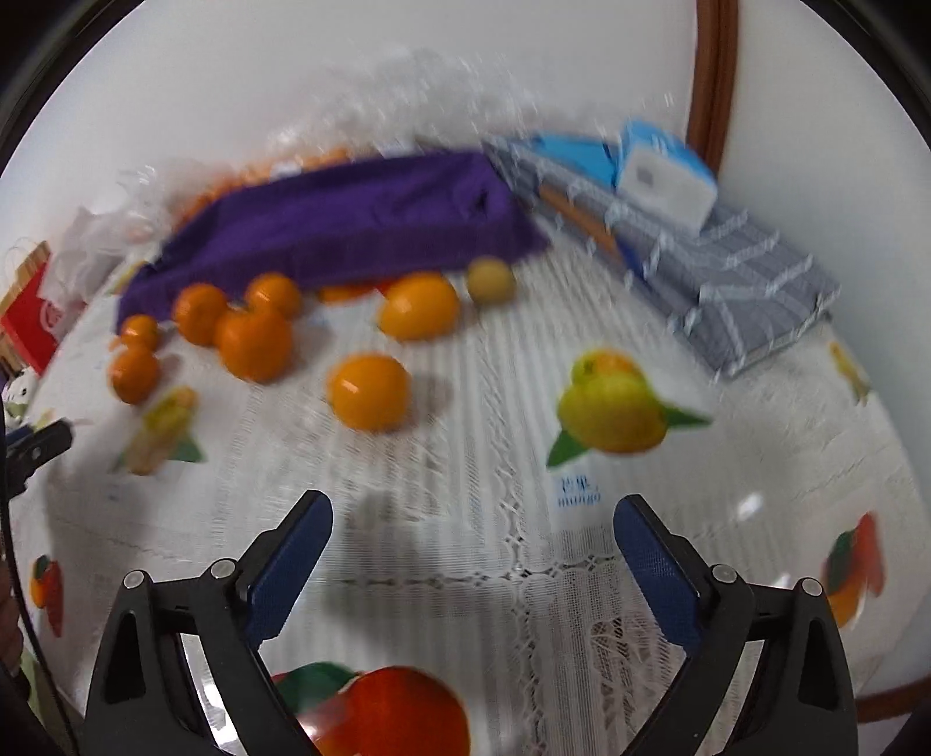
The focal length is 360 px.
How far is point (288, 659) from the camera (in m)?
0.089
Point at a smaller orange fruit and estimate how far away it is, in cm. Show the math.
Pixel: (366, 389)
Opposite edges: (369, 353), (369, 431)
Size in the image = 431 - 353 = 78 px
Real size ≈ 3.1 cm
Depth = focal length · real size / size in the image = 360 · 3.1 / 78 = 14.3 cm
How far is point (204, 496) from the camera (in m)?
0.125
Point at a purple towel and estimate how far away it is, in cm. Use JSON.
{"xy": [437, 203], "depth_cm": 28.1}
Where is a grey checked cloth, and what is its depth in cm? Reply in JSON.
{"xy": [742, 295], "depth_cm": 17.0}
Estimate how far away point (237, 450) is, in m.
0.141
